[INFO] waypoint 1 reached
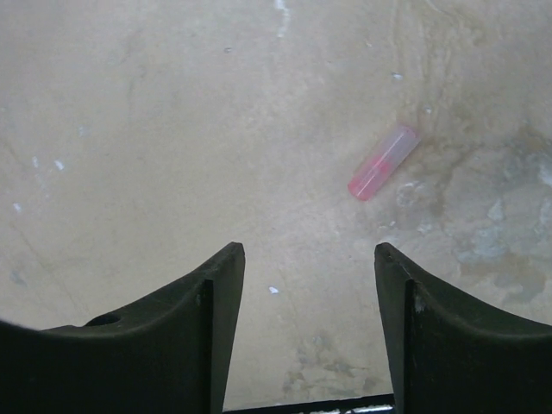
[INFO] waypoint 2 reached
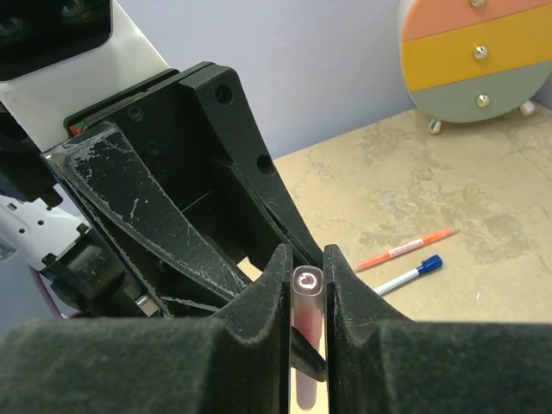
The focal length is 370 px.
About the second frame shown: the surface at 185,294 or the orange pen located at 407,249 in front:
The surface at 185,294.
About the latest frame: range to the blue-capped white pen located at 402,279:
18 inches.
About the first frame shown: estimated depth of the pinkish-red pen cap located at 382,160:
7 inches.
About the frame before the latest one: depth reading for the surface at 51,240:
12 inches.
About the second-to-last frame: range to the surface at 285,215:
8 inches.
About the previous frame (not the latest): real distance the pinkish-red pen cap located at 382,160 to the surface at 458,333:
5 inches.
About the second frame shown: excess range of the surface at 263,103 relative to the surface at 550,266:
12 inches.
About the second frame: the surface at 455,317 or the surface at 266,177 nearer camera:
The surface at 266,177.
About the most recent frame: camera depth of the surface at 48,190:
10 inches.
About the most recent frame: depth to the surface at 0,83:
5 inches.
